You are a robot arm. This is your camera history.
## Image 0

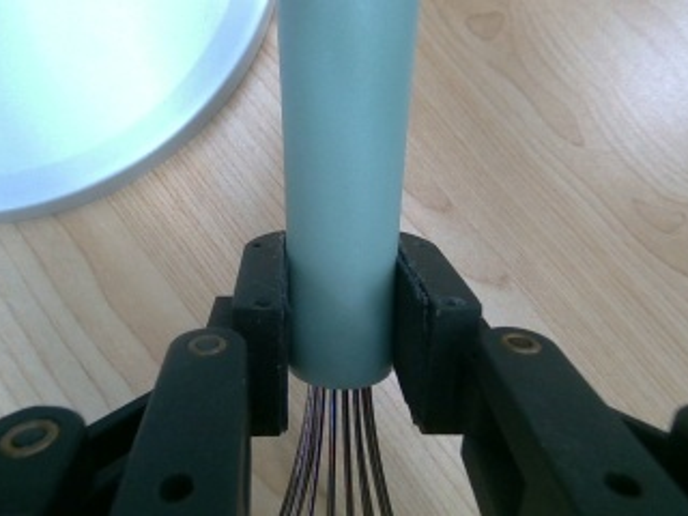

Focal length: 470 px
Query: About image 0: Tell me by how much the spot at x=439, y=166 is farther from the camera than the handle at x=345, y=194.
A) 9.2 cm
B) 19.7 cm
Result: A) 9.2 cm
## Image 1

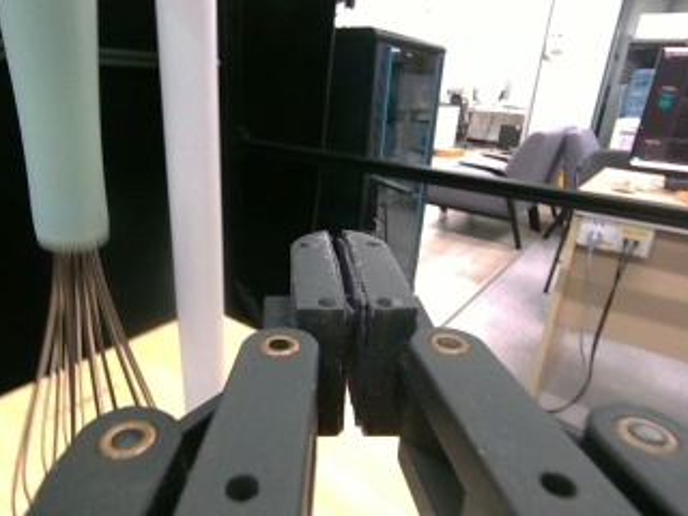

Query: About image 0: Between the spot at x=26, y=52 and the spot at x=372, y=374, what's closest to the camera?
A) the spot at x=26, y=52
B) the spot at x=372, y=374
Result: B) the spot at x=372, y=374
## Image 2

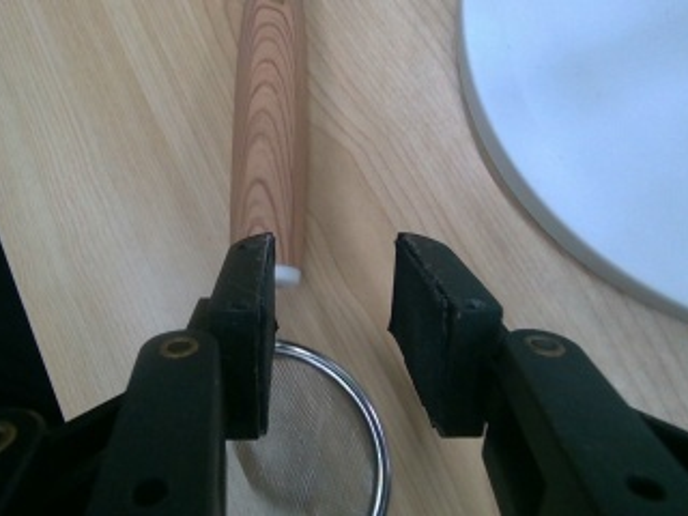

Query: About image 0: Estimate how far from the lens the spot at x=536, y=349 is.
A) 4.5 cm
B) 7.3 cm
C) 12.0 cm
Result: B) 7.3 cm
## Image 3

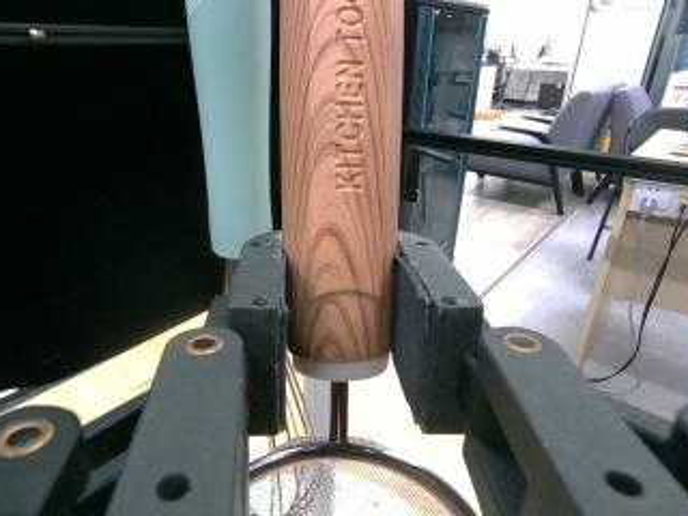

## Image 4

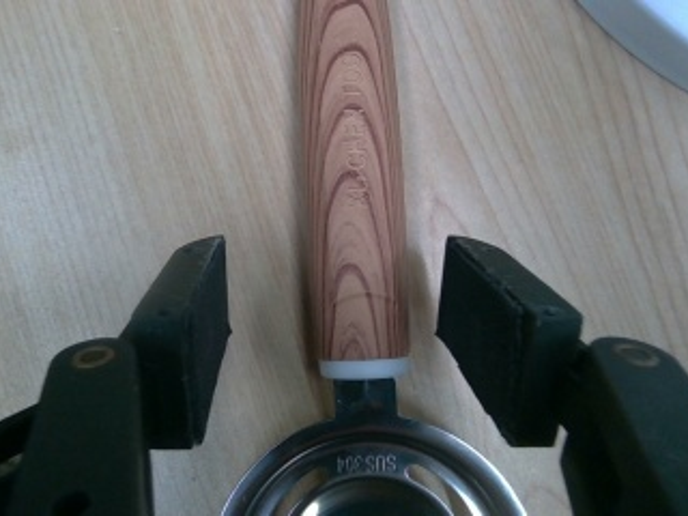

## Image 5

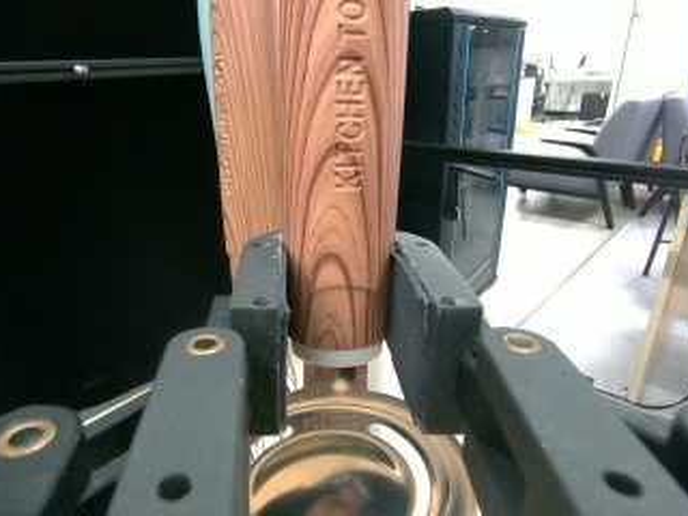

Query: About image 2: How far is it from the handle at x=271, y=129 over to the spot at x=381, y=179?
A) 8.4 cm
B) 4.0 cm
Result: B) 4.0 cm
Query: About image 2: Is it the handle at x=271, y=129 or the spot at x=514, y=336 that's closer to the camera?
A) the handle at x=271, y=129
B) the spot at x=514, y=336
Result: B) the spot at x=514, y=336
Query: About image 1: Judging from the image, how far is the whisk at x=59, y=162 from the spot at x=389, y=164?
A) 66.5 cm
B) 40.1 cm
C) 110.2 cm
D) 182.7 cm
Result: C) 110.2 cm
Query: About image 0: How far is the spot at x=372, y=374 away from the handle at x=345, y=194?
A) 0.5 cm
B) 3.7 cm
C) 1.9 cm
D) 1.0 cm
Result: B) 3.7 cm
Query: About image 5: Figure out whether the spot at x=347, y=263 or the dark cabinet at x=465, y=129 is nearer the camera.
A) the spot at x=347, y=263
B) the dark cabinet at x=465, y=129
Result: A) the spot at x=347, y=263
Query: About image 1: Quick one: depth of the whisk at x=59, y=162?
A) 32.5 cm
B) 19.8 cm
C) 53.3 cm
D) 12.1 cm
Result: D) 12.1 cm
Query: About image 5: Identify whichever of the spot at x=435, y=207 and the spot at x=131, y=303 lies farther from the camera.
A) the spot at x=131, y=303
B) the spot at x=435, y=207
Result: B) the spot at x=435, y=207
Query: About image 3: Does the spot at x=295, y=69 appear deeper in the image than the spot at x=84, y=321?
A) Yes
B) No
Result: B) No
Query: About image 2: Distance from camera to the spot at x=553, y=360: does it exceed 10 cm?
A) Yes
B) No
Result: B) No
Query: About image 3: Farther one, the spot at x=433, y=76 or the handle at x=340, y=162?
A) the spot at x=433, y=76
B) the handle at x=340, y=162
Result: A) the spot at x=433, y=76
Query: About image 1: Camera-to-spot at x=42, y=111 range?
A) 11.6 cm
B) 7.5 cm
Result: A) 11.6 cm
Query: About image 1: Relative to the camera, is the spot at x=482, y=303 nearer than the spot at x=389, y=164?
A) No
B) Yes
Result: A) No
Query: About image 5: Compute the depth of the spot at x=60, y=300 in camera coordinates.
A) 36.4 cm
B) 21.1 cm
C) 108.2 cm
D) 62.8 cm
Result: C) 108.2 cm
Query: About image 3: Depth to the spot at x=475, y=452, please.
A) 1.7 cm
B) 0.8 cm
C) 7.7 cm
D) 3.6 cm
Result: C) 7.7 cm
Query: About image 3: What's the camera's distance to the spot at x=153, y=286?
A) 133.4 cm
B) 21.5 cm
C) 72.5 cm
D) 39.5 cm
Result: A) 133.4 cm
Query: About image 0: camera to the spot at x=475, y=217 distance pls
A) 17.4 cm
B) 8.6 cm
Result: A) 17.4 cm
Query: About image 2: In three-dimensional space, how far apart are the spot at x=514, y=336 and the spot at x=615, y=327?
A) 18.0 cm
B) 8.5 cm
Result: B) 8.5 cm
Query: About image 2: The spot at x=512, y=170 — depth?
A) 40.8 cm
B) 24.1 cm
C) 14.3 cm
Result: C) 14.3 cm
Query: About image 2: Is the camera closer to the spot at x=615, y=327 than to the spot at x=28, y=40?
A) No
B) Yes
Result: B) Yes
